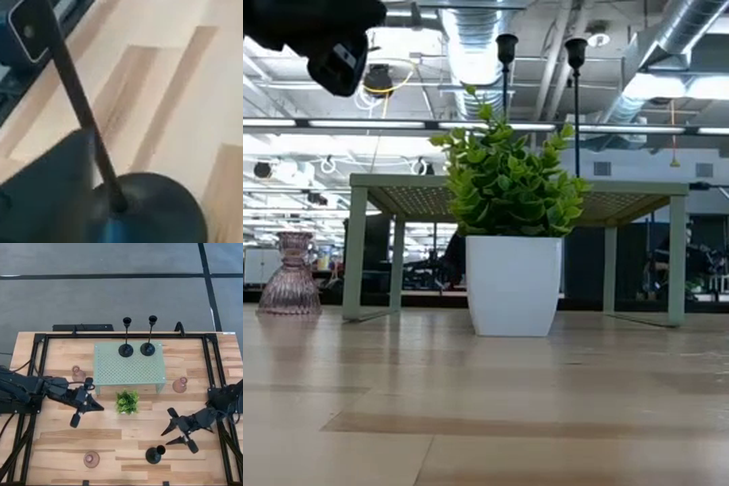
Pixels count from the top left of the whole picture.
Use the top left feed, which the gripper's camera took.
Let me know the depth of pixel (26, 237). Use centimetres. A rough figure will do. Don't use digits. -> Six centimetres
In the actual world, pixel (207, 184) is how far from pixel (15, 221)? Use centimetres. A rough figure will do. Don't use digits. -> Eighteen centimetres
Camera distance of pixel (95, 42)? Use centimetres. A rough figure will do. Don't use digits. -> Thirty-four centimetres
